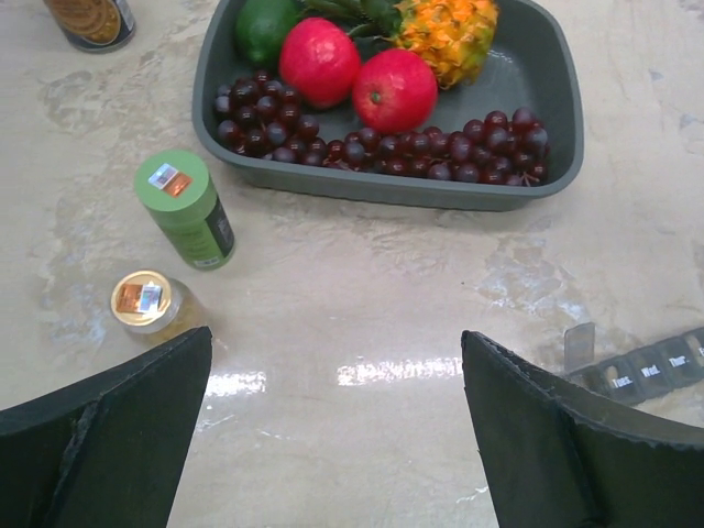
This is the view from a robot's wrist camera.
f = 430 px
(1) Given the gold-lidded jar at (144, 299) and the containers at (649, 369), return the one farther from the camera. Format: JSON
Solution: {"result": "containers"}
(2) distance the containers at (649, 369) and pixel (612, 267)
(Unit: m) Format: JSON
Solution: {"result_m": 0.102}
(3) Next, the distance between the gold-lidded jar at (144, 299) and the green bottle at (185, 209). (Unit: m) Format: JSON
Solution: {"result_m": 0.064}
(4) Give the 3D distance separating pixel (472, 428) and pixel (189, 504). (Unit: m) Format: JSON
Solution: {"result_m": 0.221}
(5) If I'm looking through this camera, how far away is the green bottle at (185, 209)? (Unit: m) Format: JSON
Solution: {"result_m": 0.282}
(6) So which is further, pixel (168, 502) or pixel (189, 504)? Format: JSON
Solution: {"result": "pixel (189, 504)"}
